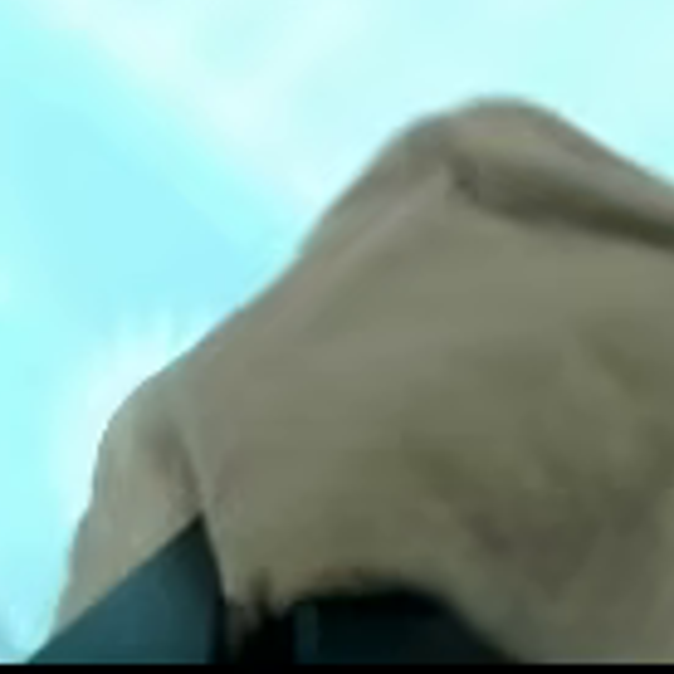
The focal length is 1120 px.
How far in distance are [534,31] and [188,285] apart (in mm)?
211

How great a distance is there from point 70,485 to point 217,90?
8.97 inches

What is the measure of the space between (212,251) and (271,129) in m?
0.074

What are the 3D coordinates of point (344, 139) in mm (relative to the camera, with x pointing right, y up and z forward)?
(4, 101, 572)

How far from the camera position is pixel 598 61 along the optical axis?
20.82 inches

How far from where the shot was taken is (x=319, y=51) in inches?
23.52

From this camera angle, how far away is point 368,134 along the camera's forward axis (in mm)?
564

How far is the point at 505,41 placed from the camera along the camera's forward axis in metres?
0.555

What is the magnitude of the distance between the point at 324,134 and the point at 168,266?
106 millimetres

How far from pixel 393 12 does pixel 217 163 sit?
0.120m

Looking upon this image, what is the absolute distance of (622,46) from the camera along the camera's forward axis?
1.726 feet

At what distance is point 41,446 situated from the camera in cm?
56.5

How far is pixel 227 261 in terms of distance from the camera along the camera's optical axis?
1.858 feet

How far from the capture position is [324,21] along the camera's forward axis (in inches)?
23.79

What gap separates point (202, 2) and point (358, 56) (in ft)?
0.358

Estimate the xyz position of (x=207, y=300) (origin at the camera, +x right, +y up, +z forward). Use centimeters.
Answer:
(-6.5, 1.9, 56.3)

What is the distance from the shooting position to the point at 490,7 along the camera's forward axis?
559 mm

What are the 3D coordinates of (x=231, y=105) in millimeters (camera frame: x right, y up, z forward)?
(-57, 126, 602)
